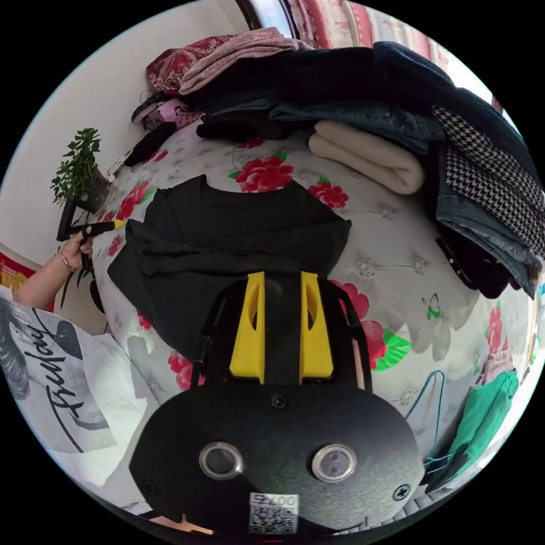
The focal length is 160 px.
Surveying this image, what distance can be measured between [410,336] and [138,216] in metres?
0.70

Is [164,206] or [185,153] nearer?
[164,206]

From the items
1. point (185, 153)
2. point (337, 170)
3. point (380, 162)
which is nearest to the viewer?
point (380, 162)

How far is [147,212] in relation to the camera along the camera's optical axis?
32.7 cm

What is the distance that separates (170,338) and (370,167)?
0.49 m

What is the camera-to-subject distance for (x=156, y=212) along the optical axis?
0.32m

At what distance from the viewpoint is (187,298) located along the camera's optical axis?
0.25 m

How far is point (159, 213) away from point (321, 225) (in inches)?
14.96

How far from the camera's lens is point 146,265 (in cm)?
27.8

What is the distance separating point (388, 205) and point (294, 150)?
0.855 feet

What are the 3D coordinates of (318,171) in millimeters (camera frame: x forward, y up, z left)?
(293, 229, -97)

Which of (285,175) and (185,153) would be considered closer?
(285,175)

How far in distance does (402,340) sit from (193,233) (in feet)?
1.37

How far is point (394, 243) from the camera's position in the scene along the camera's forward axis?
0.746ft

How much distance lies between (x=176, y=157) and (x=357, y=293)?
69.9cm

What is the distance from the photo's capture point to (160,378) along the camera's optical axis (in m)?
0.22

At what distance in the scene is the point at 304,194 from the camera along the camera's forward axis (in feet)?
0.88

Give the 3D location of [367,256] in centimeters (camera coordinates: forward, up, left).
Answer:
(23.0, 3.5, -15.0)

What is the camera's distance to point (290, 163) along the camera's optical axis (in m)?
0.31

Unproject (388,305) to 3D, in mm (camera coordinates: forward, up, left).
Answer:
(204, -41, -173)

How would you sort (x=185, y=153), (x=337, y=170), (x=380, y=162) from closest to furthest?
(x=380, y=162)
(x=337, y=170)
(x=185, y=153)

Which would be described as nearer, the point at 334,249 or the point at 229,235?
the point at 334,249

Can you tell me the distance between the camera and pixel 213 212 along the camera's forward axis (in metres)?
0.30
